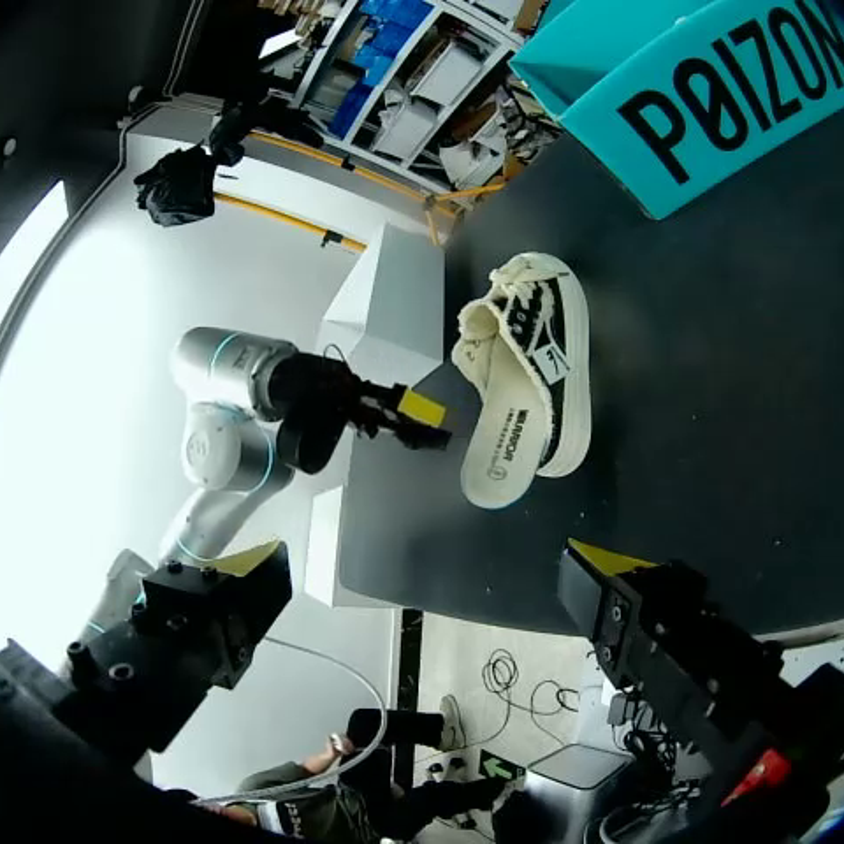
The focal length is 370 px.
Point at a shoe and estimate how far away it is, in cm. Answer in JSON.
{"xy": [528, 378], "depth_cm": 32.5}
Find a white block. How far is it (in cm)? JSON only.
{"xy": [392, 291], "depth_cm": 59.3}
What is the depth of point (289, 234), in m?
1.85
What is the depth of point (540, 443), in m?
0.30
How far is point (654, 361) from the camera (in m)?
0.27
